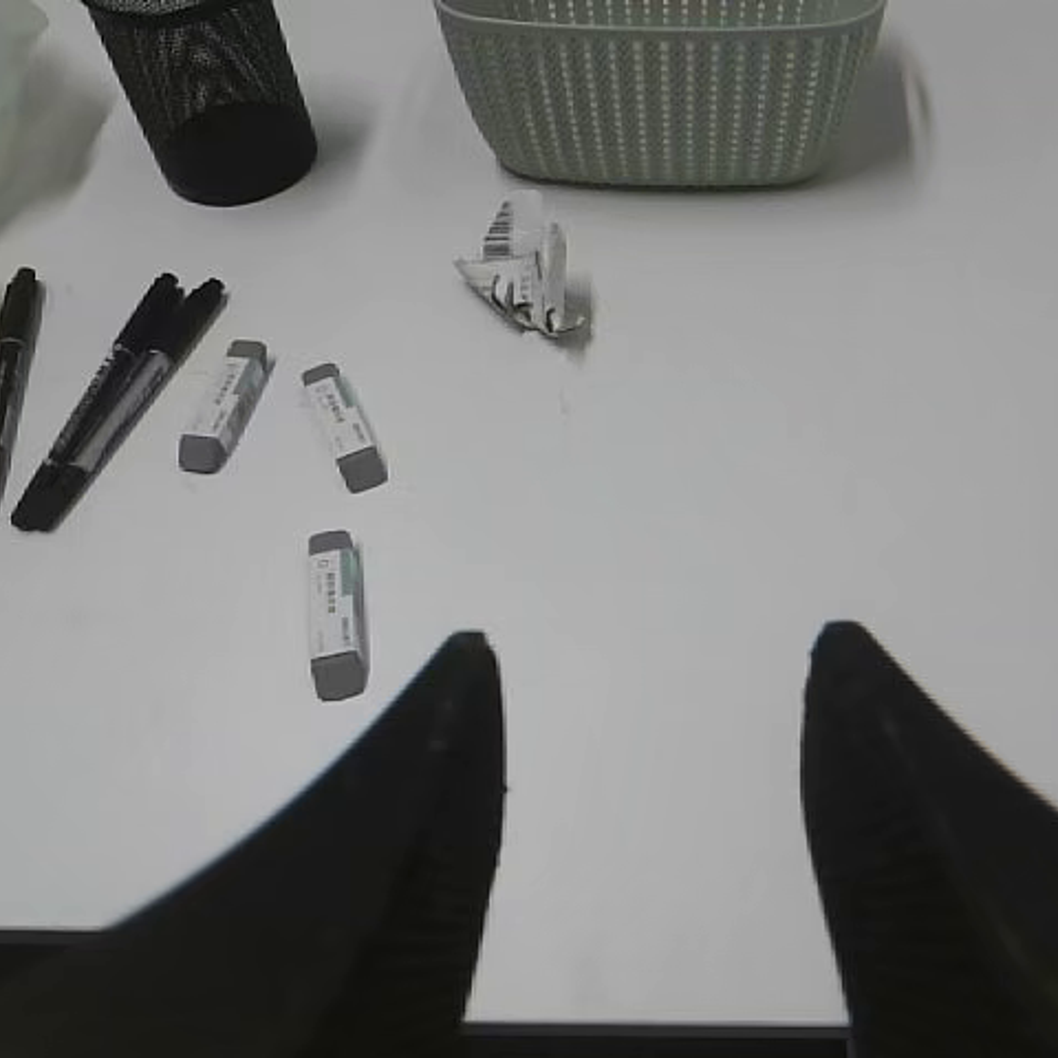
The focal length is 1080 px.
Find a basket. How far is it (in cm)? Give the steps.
Pixel: (655, 93)
Edge pixels: (466, 93), (851, 93)
Size in the image = 851 - 466 = 385 px
True size ≈ 16.9 cm
Distance = focal length · true size / size in the image = 1080 · 16.9 / 385 = 47.4 cm
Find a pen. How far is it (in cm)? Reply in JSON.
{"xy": [25, 292], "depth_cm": 46.6}
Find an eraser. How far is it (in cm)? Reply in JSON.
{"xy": [338, 413], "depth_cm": 42.0}
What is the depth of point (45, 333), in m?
0.463
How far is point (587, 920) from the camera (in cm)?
31.3
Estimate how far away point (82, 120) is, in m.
0.552
